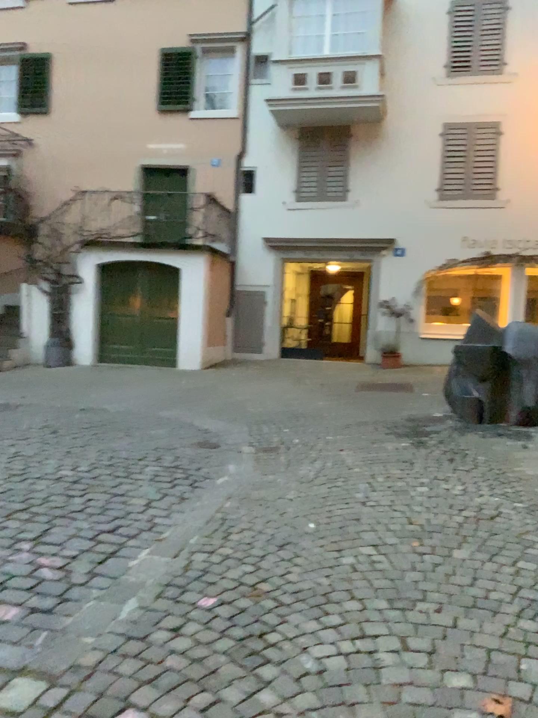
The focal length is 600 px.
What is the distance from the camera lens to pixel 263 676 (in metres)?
2.10

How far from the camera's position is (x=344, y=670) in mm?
2137

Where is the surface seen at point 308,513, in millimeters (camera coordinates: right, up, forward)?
(258, -1036, 3832)

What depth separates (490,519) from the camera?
3.72 m

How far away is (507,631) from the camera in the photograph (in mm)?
2422

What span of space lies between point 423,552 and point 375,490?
1.08 meters

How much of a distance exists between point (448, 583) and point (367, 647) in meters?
0.74

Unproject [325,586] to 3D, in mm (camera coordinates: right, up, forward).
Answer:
(268, -1103, 2812)

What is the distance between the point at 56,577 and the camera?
285 centimetres

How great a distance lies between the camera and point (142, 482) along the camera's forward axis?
14.4 feet

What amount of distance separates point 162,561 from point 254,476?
1645mm

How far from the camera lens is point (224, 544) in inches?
130

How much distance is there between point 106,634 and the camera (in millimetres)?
2379

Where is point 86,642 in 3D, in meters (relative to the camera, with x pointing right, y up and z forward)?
(-0.70, -1.13, 2.32)

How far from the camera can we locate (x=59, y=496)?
3977 mm
